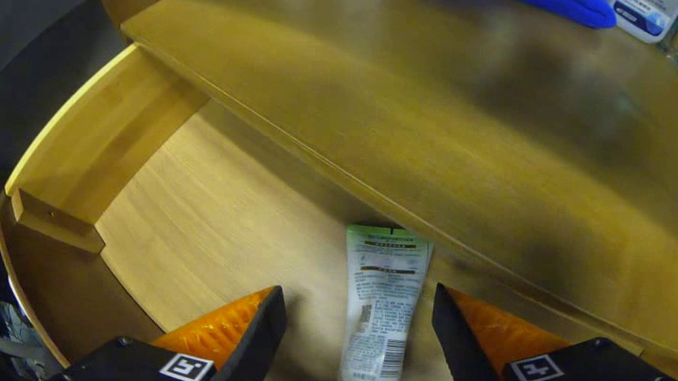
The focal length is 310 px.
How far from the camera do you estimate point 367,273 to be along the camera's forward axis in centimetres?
17.1

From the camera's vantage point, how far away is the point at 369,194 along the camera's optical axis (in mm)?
91

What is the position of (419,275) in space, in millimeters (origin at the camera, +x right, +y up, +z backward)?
(45, -57, -168)

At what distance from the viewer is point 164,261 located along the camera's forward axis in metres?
0.197

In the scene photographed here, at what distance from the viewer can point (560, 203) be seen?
0.081m

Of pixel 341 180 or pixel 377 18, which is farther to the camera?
pixel 377 18

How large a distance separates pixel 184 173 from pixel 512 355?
0.245m

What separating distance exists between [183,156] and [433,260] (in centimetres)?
21.0

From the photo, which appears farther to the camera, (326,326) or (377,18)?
(326,326)

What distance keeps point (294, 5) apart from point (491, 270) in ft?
0.561

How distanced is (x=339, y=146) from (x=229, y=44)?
0.293ft

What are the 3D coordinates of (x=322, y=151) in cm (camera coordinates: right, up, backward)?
(-0.5, 1.4, -9.7)

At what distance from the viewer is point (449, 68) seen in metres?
0.109

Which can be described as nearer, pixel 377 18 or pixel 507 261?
pixel 507 261

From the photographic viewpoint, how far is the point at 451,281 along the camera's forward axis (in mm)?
178

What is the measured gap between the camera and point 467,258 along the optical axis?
0.266 ft

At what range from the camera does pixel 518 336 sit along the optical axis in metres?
0.087
